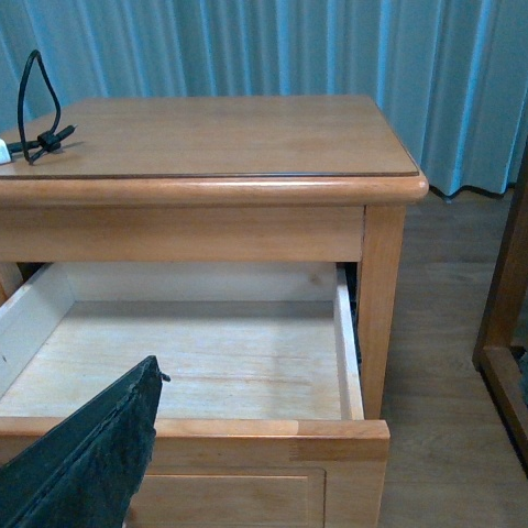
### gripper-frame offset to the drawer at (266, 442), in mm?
26 mm to the left, 147 mm down and 96 mm forward, relative to the hand.

